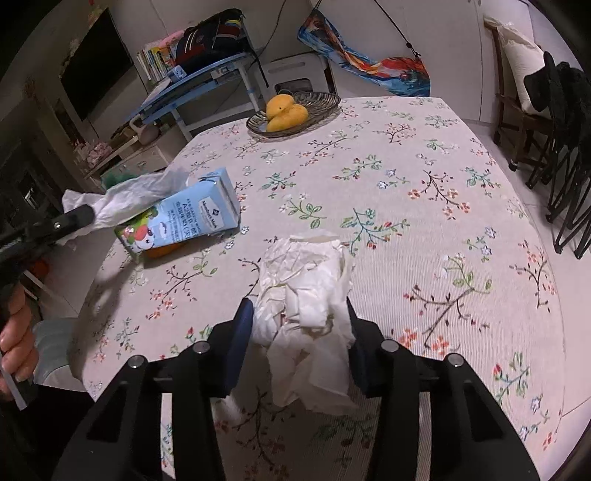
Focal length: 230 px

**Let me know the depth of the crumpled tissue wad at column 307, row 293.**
around 9.8 cm

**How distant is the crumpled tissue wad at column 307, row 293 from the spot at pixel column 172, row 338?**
around 11.9 cm

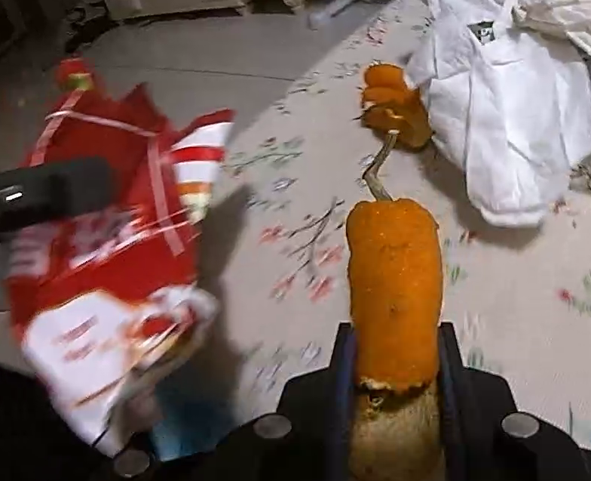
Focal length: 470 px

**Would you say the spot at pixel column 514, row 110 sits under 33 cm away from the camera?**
yes

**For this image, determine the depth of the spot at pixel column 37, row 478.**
around 22.2 cm

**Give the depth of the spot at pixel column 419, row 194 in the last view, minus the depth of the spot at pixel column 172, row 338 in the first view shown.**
6.1 cm

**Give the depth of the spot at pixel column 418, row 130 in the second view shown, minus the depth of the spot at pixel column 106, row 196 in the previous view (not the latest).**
7.4 cm

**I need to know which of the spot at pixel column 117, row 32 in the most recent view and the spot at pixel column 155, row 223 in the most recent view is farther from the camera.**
the spot at pixel column 117, row 32 in the most recent view

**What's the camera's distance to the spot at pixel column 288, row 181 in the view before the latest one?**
around 21.8 cm

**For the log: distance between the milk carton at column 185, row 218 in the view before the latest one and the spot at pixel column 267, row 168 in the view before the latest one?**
around 11.4 cm

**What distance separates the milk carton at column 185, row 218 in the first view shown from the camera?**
around 17.6 cm

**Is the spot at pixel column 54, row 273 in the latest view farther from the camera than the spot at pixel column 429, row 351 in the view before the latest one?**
yes

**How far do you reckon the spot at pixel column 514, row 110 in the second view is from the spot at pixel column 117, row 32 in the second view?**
around 277.6 cm

